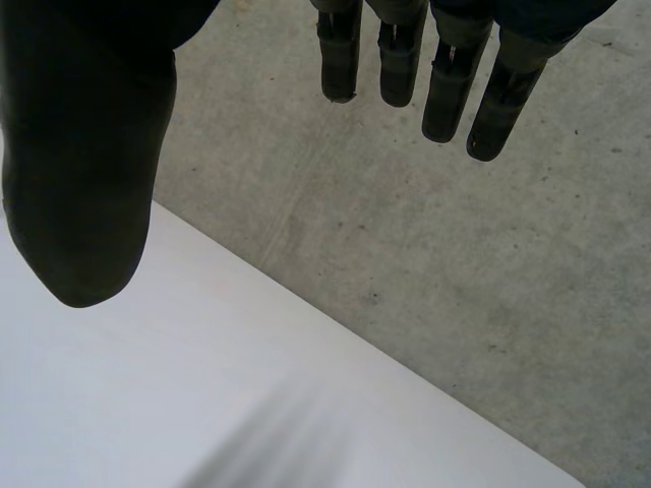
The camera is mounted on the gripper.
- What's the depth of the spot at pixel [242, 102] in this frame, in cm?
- 74.0 cm
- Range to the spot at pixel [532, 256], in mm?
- 609 mm
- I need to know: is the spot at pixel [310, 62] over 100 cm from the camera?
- no
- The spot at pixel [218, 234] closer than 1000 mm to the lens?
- yes
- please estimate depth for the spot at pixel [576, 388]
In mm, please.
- 606 mm
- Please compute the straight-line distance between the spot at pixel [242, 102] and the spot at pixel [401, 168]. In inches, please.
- 12.6 in
